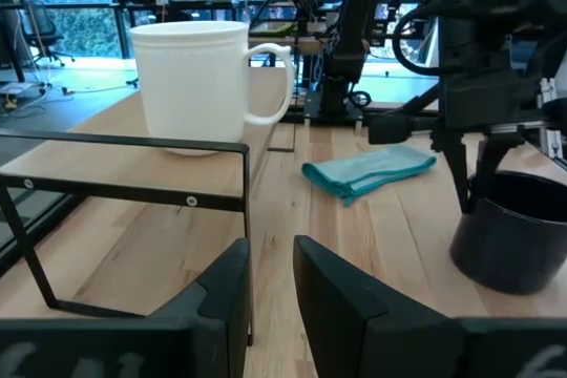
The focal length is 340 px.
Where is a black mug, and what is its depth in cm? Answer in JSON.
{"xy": [511, 243], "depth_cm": 30.1}
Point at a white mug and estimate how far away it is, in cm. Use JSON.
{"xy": [191, 53], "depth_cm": 22.3}
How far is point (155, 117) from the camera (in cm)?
25.2
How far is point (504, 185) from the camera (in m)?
0.346
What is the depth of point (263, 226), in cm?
44.0
